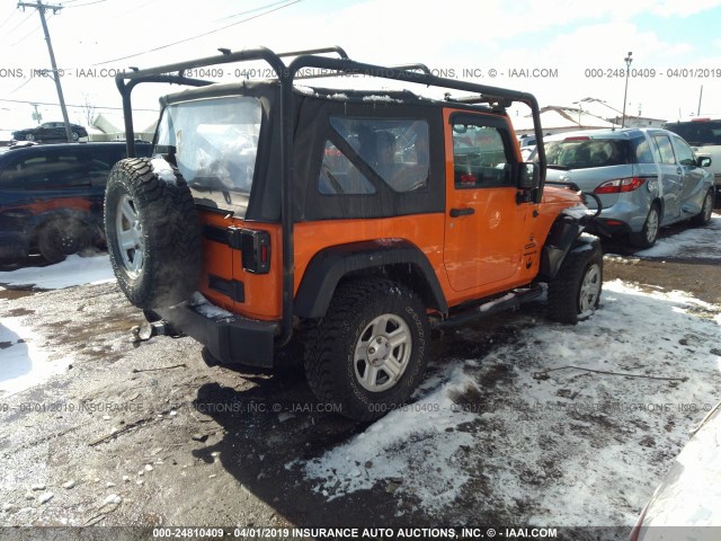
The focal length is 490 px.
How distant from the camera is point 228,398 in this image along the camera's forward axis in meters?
3.51

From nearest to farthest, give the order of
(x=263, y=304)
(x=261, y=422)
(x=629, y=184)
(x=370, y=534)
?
(x=370, y=534)
(x=263, y=304)
(x=261, y=422)
(x=629, y=184)

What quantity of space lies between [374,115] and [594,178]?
522 cm

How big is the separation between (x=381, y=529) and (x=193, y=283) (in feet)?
5.49

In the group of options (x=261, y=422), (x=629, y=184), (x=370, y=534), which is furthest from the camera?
(x=629, y=184)

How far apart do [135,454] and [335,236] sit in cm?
173

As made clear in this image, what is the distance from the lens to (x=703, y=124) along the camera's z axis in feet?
39.8

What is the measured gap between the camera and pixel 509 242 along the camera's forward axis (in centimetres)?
411

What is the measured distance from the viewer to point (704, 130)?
12.1 metres

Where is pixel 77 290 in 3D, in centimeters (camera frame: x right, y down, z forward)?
(-353, 25, 617)

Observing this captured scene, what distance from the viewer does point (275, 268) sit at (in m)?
2.64

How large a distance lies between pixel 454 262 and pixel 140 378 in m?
2.55

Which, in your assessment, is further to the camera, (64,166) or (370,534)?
(64,166)

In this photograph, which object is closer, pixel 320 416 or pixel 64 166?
pixel 320 416

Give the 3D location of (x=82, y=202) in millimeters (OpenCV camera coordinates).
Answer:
(-4245, -1042, 7566)

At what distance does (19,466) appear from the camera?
2.80 meters

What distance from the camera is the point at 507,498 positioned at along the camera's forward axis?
2.51 meters

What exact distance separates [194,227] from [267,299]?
615mm

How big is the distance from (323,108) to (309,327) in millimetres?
1265

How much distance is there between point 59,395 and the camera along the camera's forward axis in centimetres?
358

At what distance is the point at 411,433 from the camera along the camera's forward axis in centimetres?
304

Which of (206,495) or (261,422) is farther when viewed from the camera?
(261,422)

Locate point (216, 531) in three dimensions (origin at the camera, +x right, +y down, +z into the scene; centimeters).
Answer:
(-68, 123, 234)
